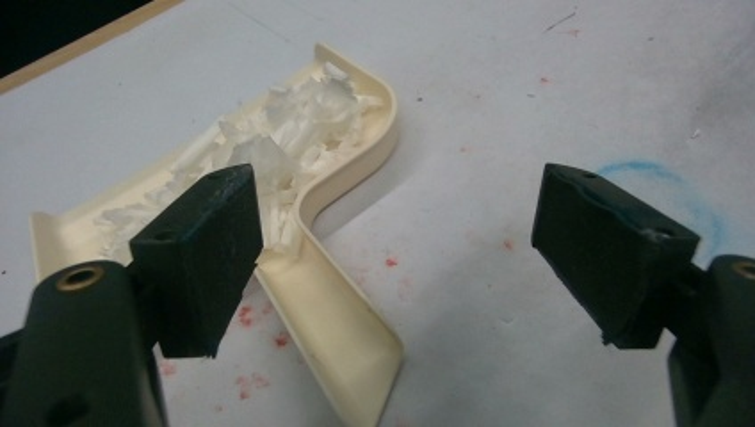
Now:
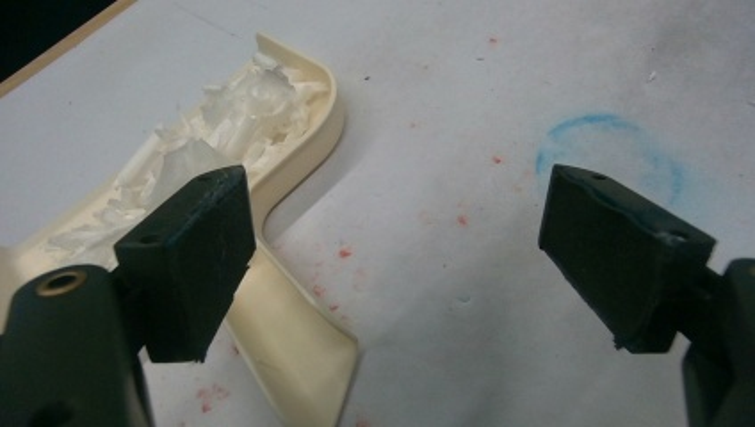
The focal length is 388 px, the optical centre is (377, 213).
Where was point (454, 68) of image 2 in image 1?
[506, 101]
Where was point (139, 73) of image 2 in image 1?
[191, 65]
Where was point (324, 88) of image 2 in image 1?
[380, 103]
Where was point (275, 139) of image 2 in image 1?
[328, 145]
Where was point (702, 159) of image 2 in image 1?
[742, 216]
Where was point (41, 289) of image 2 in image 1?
on the gripper
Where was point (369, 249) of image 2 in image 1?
[415, 262]
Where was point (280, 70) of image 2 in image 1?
[347, 81]
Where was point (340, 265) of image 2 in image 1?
[387, 274]
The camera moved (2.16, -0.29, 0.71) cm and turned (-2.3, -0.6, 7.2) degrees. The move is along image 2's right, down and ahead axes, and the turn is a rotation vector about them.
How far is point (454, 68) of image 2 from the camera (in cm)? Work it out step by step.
Match in image 1: (506, 101)
Lens distortion: small
With the camera's turn undone = (506, 101) rotated by (2.3, 0.6, -7.2) degrees = (496, 68)
Parallax in x = 496 − 454 = 42 px
Pixels from centre = 496 − 377 = 119 px
Depth = (focal length × move right − pixels from centre × move ahead) ÷ parallax = (388 × 2.16 − 119 × 0.71) ÷ 42 = (838.08 − 84.49) ÷ 42 = 753.59 ÷ 42 = 17.9 cm
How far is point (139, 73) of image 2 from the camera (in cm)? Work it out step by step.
Match in image 1: (191, 65)
Lens distortion: small
With the camera's turn undone = (191, 65) rotated by (2.3, 0.6, -7.2) degrees = (175, 72)
Parallax in x = 175 − 139 = 36 px
Pixels from centre = 175 − 377 = -202 px
Depth = (focal length × move right − pixels from centre × move ahead) ÷ parallax = (388 × 2.16 − (-202) × 0.71) ÷ 36 = (838.08 − (-143.42)) ÷ 36 = 981.5 ÷ 36 = 27.3 cm
